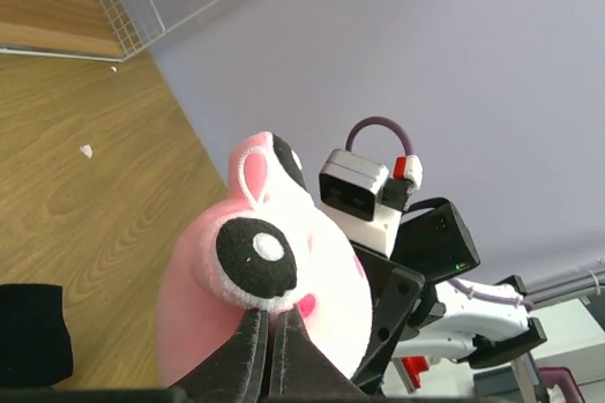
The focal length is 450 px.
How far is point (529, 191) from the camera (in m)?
0.761
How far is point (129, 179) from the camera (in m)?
0.533
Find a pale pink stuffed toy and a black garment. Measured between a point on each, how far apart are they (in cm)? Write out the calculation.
Pale pink stuffed toy: pixel (263, 249), depth: about 13.9 cm
Black garment: pixel (1, 336), depth: about 32.0 cm
Offset in the image plane: about 21.0 cm
Depth offset = 32.0 - 13.9 = 18.1 cm
Straight-line distance = sqrt(offset in the image plane^2 + depth offset^2) = sqrt(21.0^2 + 18.1^2) = 27.7 cm
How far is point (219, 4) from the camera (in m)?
0.676
